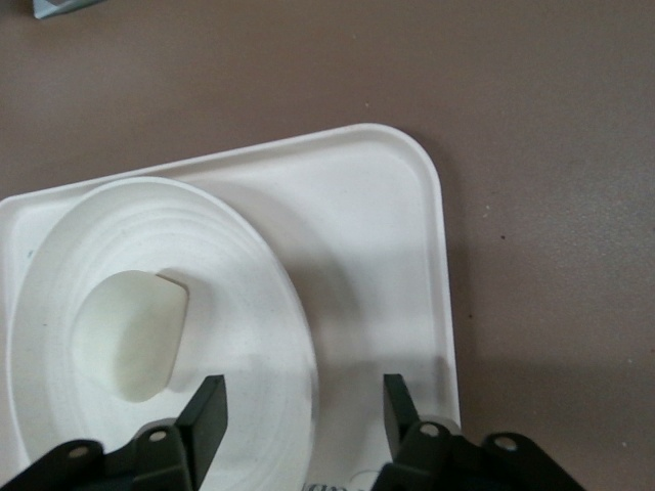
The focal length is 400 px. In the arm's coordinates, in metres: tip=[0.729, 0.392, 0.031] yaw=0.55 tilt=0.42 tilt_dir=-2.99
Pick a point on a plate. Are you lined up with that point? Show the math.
Plate: at (158, 225)
Where the gripper would land: (329, 373)
Error right in the picture ≈ -0.101 m
Error up in the picture ≈ 0.076 m
Picture right, in the arm's axes = (cos(yaw), sin(yaw)) = (cos(0.55), sin(0.55)) = (0.853, 0.523)
Picture up, in the arm's axes = (-sin(yaw), cos(yaw)) = (-0.523, 0.853)
Move = error right × picture right + error up × picture up = -0.101 × (0.853, 0.523) + 0.076 × (-0.523, 0.853) = (-0.126, 0.012) m
Goal = tip + move = (0.729, 0.392) + (-0.126, 0.012) = (0.603, 0.404) m
Length of the move = √((-0.126)² + 0.012²) = 0.127 m
Lined up (within 0.02 m)? 0.127 ≥ 0.02, so no
